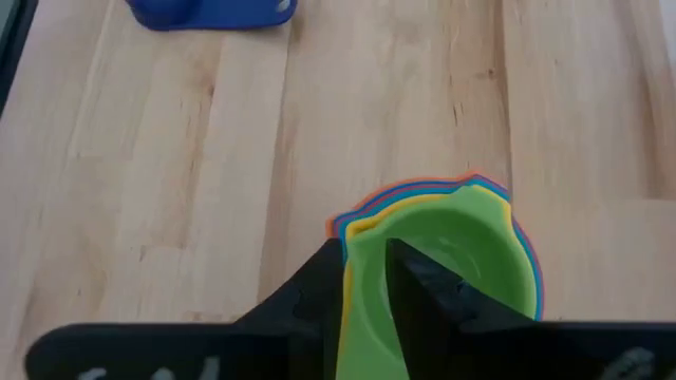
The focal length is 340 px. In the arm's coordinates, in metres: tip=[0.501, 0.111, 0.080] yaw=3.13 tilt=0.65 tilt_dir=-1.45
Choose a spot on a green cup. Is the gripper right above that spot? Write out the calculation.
Green cup: at (464, 253)
Where the gripper would land: (368, 255)
Gap right in the picture ≈ 0.036 m
Gap up in the picture ≈ 0.001 m
Picture right, in the arm's axes = (cos(yaw), sin(yaw)) = (cos(3.13), sin(3.13)) = (-1.000, 0.012)
Picture up, in the arm's axes = (-sin(yaw), cos(yaw)) = (-0.012, -1.000)
Move = gap right × picture right + gap up × picture up = 0.036 × (-1.000, 0.012) + 0.001 × (-0.012, -1.000) = (-0.036, -0.001) m
Target = tip + move = (0.501, 0.111) + (-0.036, -0.001) = (0.465, 0.110) m
Distance to move = √((-0.036)² + (-0.001)²) = 0.036 m
Lined up (within 0.02 m)? 0.036 ≥ 0.02, so no
